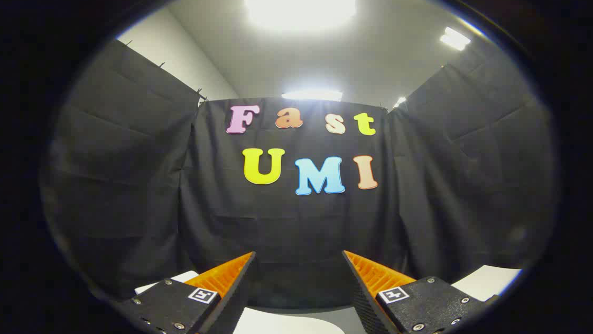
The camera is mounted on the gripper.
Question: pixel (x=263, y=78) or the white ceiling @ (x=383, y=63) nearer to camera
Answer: The white ceiling @ (x=383, y=63)

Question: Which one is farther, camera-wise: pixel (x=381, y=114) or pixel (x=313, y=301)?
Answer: Pixel (x=381, y=114)

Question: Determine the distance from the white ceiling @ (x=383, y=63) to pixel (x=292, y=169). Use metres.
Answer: 2.75 m

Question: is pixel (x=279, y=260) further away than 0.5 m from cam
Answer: Yes

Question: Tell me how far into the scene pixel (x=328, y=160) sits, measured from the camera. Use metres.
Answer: 1.34 m

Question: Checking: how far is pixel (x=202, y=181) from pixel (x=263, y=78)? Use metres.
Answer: 2.68 m

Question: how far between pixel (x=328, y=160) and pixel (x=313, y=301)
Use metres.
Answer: 1.28 m

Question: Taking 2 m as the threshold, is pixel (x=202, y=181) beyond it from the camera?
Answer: No

